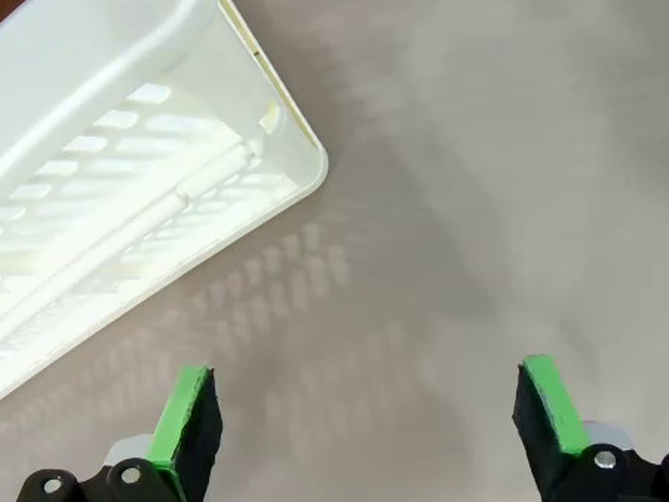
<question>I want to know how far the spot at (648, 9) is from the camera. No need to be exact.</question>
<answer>237mm</answer>
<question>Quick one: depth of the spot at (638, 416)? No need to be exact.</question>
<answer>225mm</answer>
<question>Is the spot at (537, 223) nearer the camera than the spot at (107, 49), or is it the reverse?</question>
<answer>the spot at (107, 49)</answer>
